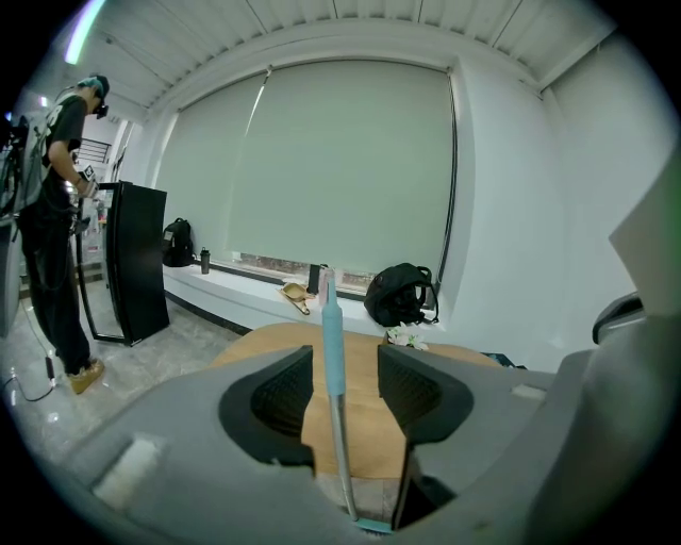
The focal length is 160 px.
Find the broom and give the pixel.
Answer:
[333,340]

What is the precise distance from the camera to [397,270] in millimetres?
879

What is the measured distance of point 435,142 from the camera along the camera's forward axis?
0.88 metres

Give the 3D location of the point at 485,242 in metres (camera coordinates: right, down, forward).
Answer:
(0.826, -0.158, 0.739)

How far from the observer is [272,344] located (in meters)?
0.49

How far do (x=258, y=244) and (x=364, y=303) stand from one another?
0.92 m

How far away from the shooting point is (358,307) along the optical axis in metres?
1.07

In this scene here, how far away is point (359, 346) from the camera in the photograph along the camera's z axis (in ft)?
1.81

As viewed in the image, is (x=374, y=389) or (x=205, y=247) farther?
(x=205, y=247)

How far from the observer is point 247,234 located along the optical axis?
1170 mm

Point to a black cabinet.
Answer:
[134,256]

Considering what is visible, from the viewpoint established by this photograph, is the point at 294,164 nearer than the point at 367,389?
No

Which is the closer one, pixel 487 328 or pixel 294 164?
pixel 487 328

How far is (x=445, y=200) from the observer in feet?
3.13

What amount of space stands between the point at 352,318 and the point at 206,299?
1.22 m

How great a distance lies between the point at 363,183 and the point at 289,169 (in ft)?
1.81

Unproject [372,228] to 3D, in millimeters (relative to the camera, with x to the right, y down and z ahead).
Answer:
(204, -274, 1039)

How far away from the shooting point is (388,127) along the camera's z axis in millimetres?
903

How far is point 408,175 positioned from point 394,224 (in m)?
0.36
